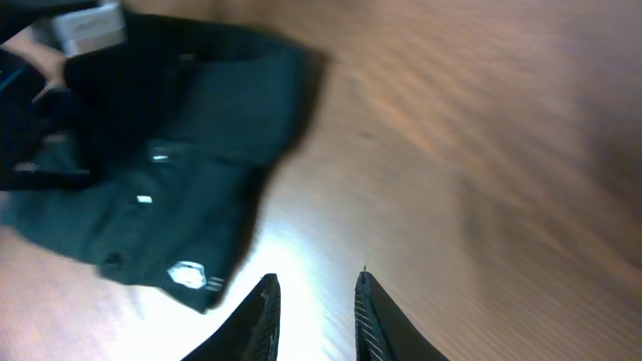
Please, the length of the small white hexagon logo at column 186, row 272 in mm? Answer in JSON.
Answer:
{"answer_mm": 27}
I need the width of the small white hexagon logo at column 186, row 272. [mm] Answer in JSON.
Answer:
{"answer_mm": 18}
